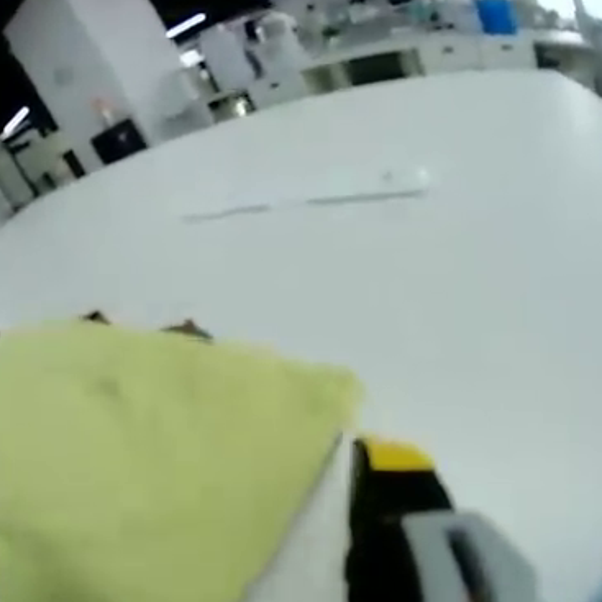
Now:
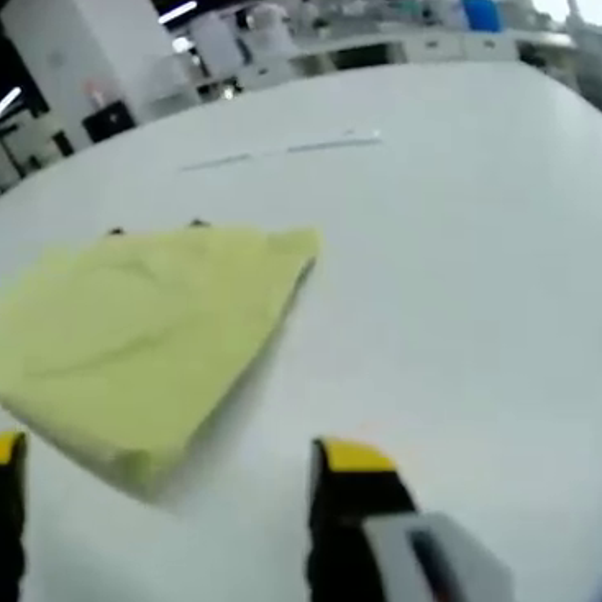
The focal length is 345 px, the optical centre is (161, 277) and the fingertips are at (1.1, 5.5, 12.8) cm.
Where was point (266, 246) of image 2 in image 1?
[286, 387]
